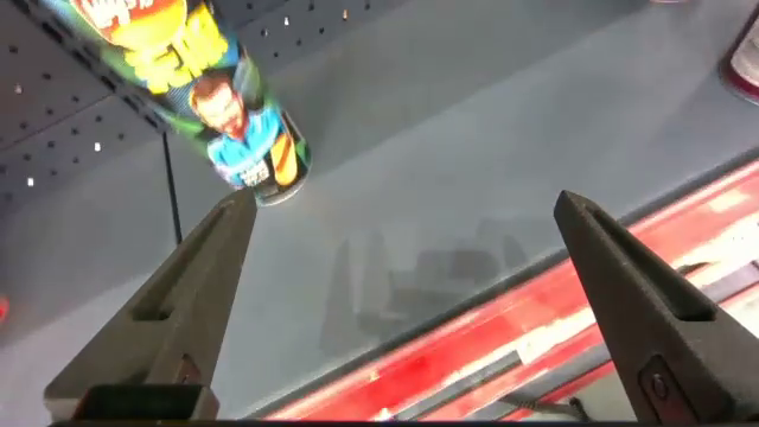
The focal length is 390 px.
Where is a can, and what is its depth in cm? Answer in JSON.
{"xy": [164, 40], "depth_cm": 18.5}
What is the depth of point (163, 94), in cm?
20.7
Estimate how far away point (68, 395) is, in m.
0.06
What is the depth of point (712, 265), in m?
0.21
